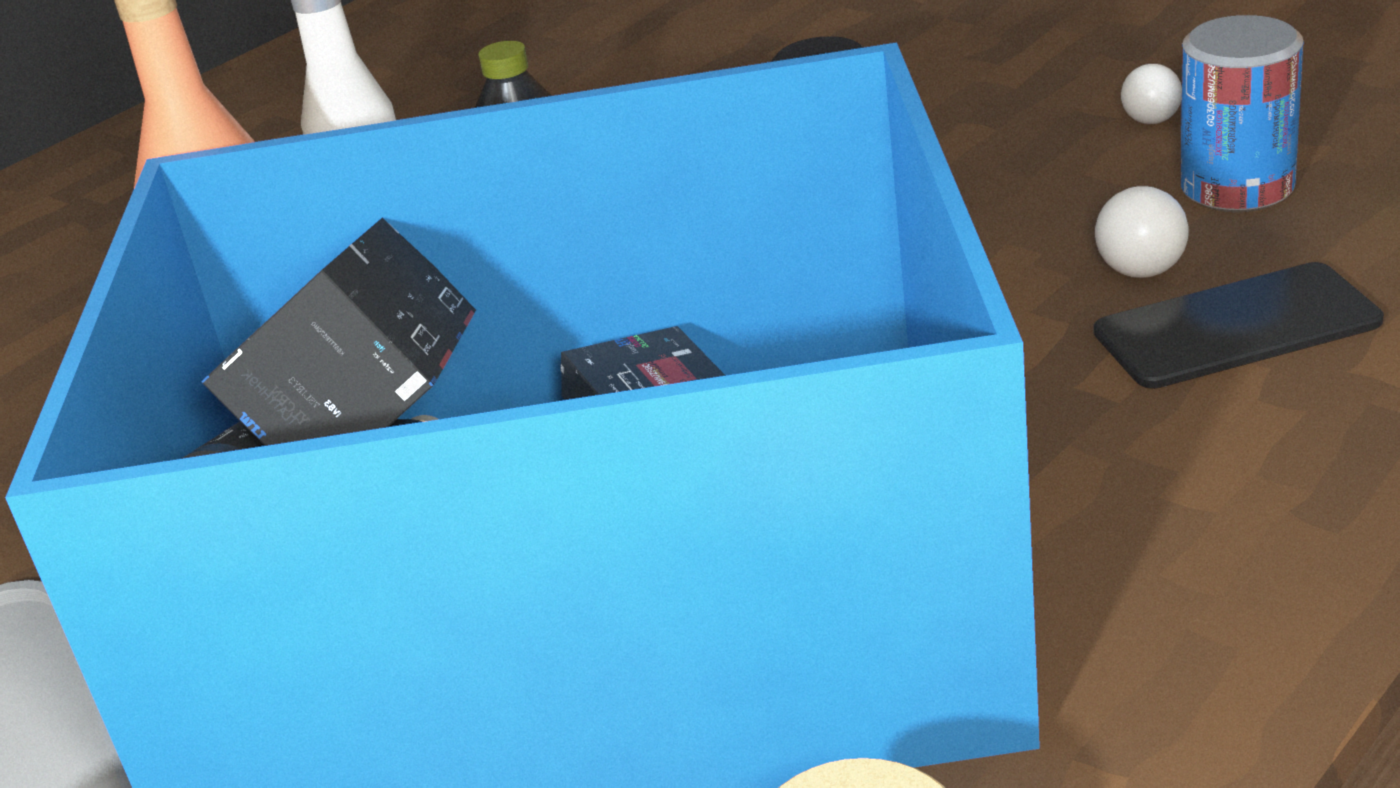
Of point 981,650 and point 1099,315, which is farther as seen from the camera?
point 1099,315

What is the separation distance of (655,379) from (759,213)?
0.113 meters

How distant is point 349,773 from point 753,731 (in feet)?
0.589

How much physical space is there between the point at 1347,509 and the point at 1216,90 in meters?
0.331

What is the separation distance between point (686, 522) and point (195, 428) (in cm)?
33.0

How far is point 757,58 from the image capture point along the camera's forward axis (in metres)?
1.499

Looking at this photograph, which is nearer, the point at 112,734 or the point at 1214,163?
the point at 112,734

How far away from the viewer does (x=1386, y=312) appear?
107.0cm

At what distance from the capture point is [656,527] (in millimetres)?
734

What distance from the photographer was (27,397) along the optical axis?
47.27 inches

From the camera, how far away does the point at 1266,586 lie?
0.888 meters

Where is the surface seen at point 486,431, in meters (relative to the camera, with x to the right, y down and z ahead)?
(-0.083, 0.015, 0.703)

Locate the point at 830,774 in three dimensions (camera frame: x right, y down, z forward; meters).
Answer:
(0.050, 0.146, 0.692)

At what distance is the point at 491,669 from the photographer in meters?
0.770

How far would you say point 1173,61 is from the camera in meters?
1.389

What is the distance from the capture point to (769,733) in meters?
0.802

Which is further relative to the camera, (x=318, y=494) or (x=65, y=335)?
(x=65, y=335)
